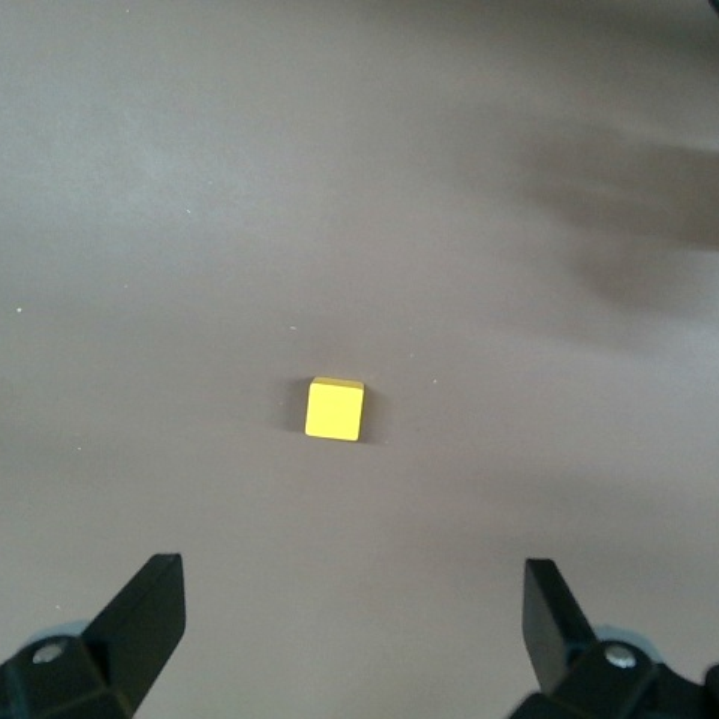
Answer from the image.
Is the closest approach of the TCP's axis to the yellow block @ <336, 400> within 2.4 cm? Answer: no
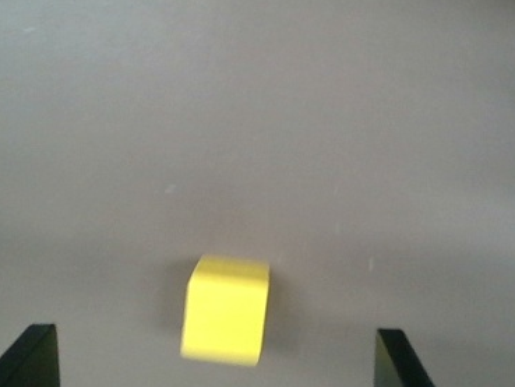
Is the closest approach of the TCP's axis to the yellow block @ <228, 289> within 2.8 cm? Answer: no
